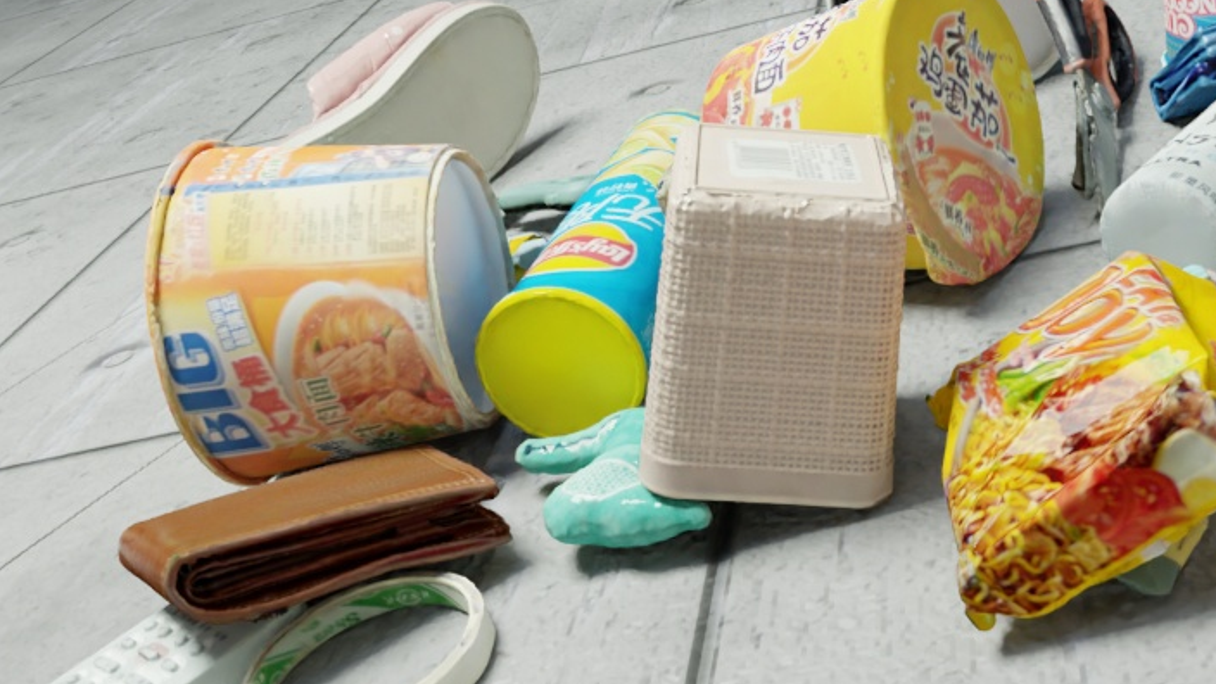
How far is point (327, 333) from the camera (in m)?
0.62
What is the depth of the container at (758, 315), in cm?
56.1
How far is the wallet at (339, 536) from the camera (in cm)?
58.7
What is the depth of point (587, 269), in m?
0.69
